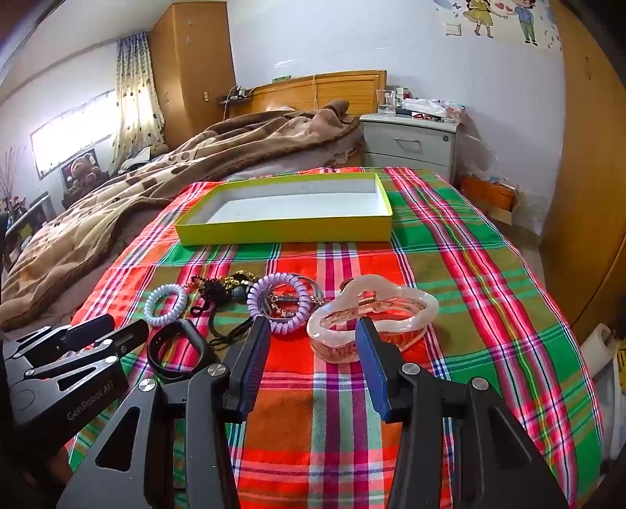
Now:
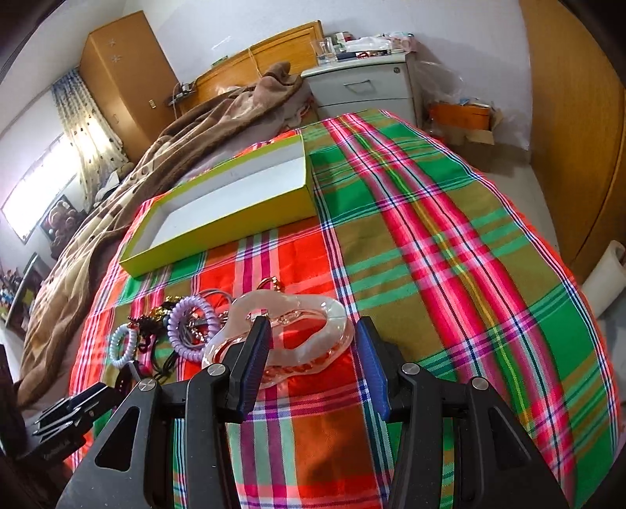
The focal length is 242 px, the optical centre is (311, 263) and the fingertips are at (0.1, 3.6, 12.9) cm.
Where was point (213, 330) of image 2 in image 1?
[306, 307]
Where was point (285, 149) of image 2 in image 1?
[357, 181]
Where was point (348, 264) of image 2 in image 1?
[419, 282]
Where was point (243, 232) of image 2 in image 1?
[319, 237]
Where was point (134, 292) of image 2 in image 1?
[184, 258]
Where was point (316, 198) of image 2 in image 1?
[389, 229]
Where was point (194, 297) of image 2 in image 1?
[287, 275]
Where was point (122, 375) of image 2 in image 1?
[164, 332]
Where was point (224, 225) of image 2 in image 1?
[299, 226]
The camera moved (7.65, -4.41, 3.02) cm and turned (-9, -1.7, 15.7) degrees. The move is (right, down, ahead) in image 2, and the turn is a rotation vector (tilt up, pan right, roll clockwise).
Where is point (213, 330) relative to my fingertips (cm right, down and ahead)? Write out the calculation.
In image 1: (306, 307)
Lens distortion: too large to triangulate
Depth by eye ≈ 15.8 cm
Right of the camera ≈ -7.0 cm
Down from the camera ≈ 4.8 cm
From the fingertips = (right, down, depth) - fingertips = (-7.0, 4.8, 15.8) - (0.1, 3.6, 12.9) = (-7.1, 1.2, 2.9) cm
Is that point where the fingertips would close? no
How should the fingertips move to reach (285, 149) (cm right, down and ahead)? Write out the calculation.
In image 1: (357, 181)
Lens distortion: too large to triangulate
Depth by eye ≈ 30.9 cm
Right of the camera ≈ -3.6 cm
Down from the camera ≈ -15.9 cm
From the fingertips = (right, down, depth) - fingertips = (-3.6, -15.9, 30.9) - (0.1, 3.6, 12.9) = (-3.7, -19.5, 18.0) cm
Is that point where the fingertips would close? no
